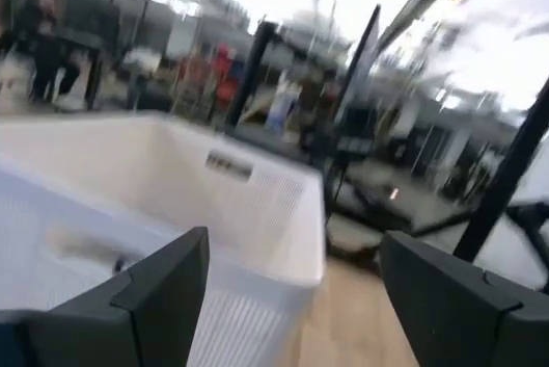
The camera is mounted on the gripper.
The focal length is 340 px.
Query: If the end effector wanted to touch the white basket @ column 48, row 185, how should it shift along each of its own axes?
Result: Left by 15.2 cm / down by 2.1 cm / forward by 10.7 cm.
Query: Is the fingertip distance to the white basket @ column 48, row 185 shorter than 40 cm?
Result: Yes.
